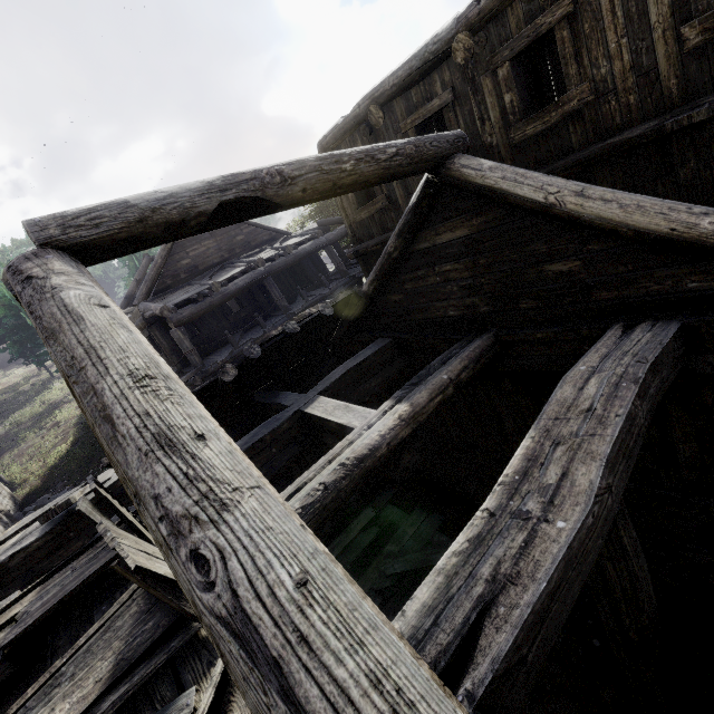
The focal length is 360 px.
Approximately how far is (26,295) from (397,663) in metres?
2.82

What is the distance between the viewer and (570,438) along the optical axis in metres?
2.83

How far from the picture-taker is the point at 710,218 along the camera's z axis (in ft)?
10.7

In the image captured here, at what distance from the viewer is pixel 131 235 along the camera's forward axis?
9.64 feet

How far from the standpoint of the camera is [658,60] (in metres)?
4.81

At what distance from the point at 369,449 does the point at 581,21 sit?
669 cm

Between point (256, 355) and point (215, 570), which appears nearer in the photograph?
point (215, 570)

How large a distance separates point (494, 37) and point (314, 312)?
216 inches

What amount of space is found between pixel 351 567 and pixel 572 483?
7454 millimetres

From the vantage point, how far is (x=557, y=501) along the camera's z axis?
2439mm

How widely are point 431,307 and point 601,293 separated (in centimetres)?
260

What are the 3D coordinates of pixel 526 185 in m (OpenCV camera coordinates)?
(2.00, -2.02, 4.22)

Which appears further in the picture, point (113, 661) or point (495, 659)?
point (113, 661)

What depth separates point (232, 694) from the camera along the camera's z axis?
206cm

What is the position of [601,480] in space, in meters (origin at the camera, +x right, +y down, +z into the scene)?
(1.69, 0.85, 2.46)

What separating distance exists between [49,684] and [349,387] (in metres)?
4.76

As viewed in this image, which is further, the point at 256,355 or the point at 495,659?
the point at 256,355

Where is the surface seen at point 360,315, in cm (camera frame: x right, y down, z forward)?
(8, -90, 769)

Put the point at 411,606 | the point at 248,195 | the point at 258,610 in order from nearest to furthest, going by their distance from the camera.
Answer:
the point at 258,610
the point at 411,606
the point at 248,195

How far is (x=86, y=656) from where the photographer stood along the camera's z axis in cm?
244

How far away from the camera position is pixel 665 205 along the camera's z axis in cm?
347

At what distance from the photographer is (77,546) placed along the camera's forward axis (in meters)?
6.05

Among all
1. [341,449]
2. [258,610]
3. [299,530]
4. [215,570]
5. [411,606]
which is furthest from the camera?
[341,449]
